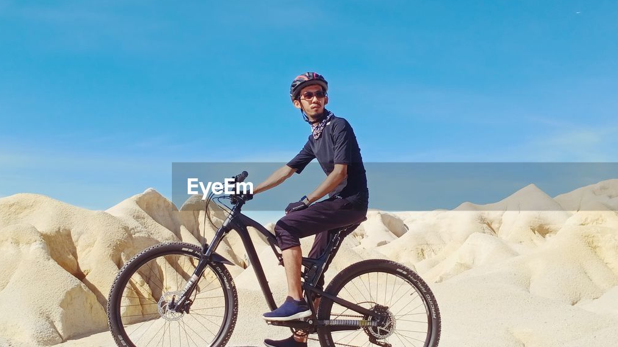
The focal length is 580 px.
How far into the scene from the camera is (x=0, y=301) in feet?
42.7

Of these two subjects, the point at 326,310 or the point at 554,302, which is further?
the point at 554,302

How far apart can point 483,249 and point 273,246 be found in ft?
63.2

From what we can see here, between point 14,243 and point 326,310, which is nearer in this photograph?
point 326,310

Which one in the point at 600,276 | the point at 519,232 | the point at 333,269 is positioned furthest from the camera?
the point at 519,232

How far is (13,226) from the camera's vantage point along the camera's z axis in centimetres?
1563

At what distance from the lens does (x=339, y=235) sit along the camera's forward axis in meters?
4.42

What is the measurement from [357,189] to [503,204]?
34.1 meters

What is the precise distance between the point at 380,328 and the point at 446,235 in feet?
101

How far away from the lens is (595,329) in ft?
24.9

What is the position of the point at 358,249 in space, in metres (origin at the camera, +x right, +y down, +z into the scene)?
(2.50, 3.83, 29.15)

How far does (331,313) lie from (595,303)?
8061 millimetres

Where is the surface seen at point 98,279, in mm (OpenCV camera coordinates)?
(-6167, 3115, 16635)

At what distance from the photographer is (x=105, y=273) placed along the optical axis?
55.0ft

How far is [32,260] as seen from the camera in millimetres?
14281

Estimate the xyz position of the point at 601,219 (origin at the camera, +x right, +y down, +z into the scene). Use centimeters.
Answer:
(911, 144, 1832)

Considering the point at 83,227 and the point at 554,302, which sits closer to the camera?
the point at 554,302

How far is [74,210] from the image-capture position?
18.2m

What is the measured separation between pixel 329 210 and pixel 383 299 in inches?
306

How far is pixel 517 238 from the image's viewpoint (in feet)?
95.8

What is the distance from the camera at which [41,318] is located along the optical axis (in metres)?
12.7

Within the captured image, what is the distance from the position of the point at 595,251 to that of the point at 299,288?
1243cm

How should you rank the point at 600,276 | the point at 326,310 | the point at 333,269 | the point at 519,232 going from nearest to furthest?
the point at 326,310 → the point at 600,276 → the point at 333,269 → the point at 519,232
